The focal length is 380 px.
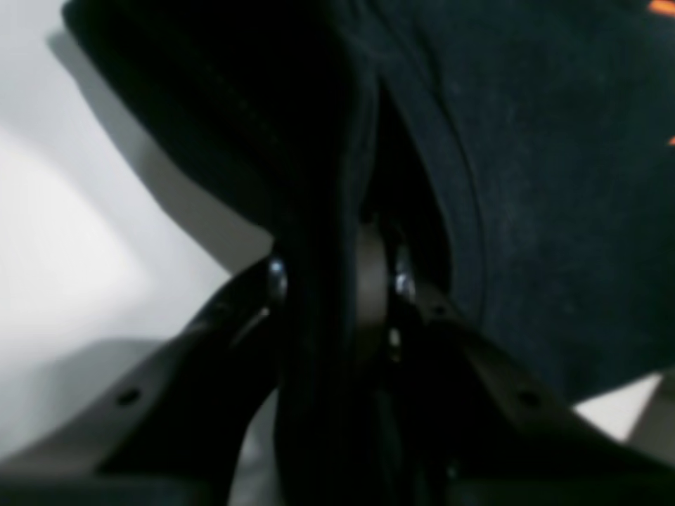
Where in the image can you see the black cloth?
[543,176]

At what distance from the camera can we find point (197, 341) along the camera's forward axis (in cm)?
7.3

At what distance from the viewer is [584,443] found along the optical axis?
0.052m

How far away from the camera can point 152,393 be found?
0.060 meters

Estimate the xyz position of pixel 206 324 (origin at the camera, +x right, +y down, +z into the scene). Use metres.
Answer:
(-0.027, 0.015, 0.079)

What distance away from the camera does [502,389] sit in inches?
2.41

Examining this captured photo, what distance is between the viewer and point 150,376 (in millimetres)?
64

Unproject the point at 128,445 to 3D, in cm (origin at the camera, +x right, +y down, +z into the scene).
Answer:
(-2.8, 2.6, 5.0)

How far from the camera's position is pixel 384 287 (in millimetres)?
94

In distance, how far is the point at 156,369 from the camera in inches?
2.57

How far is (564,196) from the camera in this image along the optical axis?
0.176 m
